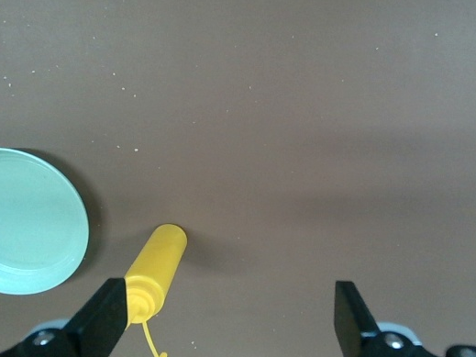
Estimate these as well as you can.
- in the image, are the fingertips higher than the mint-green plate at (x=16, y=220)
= no
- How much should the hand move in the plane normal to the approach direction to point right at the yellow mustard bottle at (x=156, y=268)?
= left: 9.4 cm, then down: 7.8 cm
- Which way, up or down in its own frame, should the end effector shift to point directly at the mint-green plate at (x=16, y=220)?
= down
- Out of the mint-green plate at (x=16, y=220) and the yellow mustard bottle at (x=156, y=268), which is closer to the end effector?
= yellow mustard bottle
